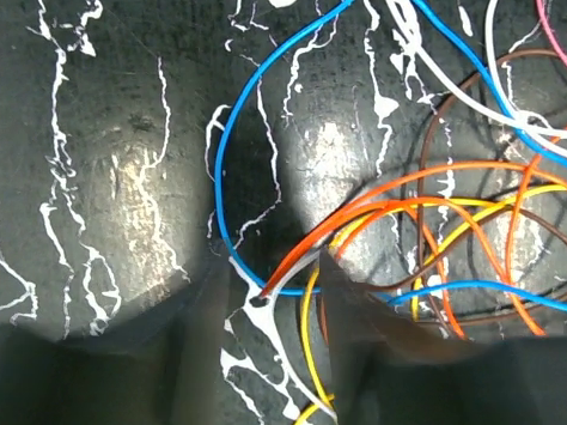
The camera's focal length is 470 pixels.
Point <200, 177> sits 16.0 centimetres from the camera.
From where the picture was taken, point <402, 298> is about 17.2 centimetres away.
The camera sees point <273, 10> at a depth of 15.0 centimetres.
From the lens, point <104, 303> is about 16.7 centimetres away.
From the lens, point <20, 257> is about 16.1 centimetres away.
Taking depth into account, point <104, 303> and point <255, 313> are 5.4 centimetres apart.
